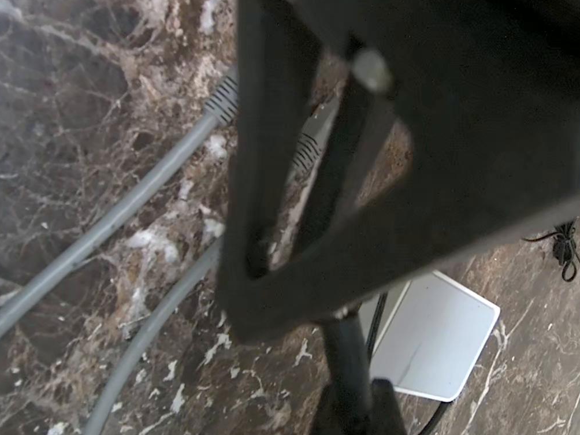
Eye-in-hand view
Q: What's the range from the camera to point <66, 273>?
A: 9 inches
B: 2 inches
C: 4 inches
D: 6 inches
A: D: 6 inches
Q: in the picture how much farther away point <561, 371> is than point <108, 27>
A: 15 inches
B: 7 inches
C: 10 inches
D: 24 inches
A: C: 10 inches
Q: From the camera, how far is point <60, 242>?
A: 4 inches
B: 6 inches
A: B: 6 inches
